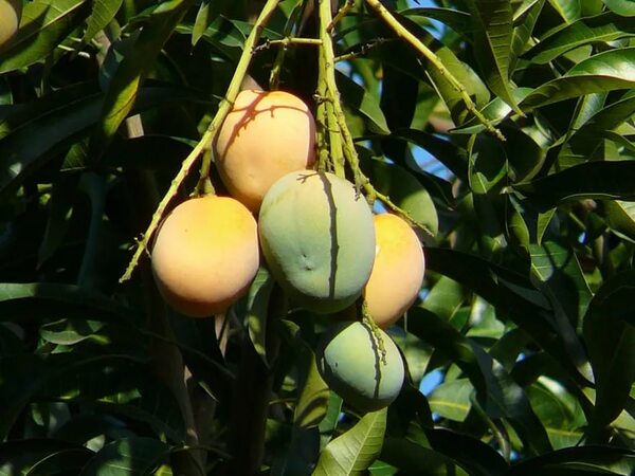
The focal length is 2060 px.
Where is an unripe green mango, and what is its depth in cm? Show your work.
Location: (318, 239)
Opposite edges: (297, 171), (338, 310)
Apparent span = √((338 - 297)² + (310 - 171)²) = 145 px
True span ≈ 9.9 cm
Distance = focal length · true span / apparent span = 2060 · 9.9 / 145 = 140.6 cm
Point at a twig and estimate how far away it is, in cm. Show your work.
Location: (287, 42)
Opposite edges: (254, 48), (321, 40)
Apparent span = √((321 - 254)² + (48 - 40)²) = 67 px
True span ≈ 5.0 cm
Distance = focal length · true span / apparent span = 2060 · 5.0 / 67 = 153.7 cm
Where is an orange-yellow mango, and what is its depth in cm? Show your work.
Location: (264, 143)
Opposite edges: (232, 195), (293, 95)
Apparent span = √((293 - 232)² + (195 - 95)²) = 117 px
True span ≈ 8.4 cm
Distance = focal length · true span / apparent span = 2060 · 8.4 / 117 = 147.9 cm
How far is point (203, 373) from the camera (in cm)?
200.4
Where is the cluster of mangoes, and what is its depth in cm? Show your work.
Location: (294, 245)
Opposite edges: (215, 141), (402, 379)
Apparent span = √((402 - 215)² + (379 - 141)²) = 303 px
True span ≈ 21.4 cm
Distance = focal length · true span / apparent span = 2060 · 21.4 / 303 = 145.5 cm
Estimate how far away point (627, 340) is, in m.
1.831
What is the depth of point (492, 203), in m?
1.831
